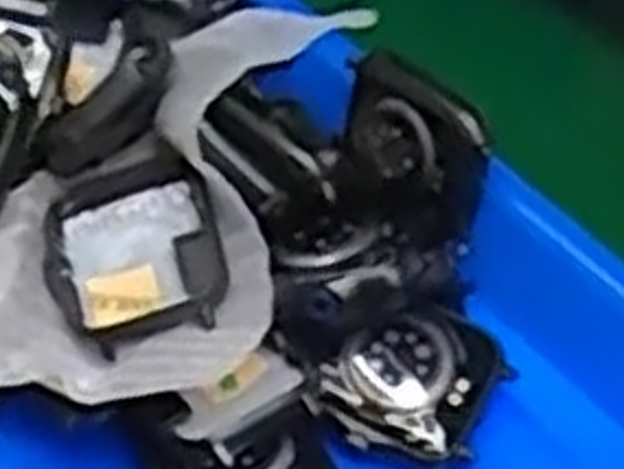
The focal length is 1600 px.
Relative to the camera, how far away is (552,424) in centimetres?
36.2

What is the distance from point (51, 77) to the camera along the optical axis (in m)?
0.373

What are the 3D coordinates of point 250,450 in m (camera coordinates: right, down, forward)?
(-0.013, 0.047, 0.344)

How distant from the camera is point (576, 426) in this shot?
1.187 feet

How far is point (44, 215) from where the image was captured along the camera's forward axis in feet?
1.204

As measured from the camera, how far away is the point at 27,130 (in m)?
0.370

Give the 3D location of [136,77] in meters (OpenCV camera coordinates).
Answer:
(-0.039, -0.035, 0.357)

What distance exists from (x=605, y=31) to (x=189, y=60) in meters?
0.588

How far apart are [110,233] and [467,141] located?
0.085 m

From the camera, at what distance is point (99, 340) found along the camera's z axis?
0.348 meters

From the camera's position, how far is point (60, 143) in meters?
0.362

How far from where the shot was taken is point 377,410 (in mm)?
355

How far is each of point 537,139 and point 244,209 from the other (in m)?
0.662

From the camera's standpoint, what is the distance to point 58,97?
1.236 ft

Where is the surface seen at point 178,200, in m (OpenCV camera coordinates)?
(-0.031, -0.008, 0.367)

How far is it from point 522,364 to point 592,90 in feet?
2.087

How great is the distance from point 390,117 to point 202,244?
0.057 metres
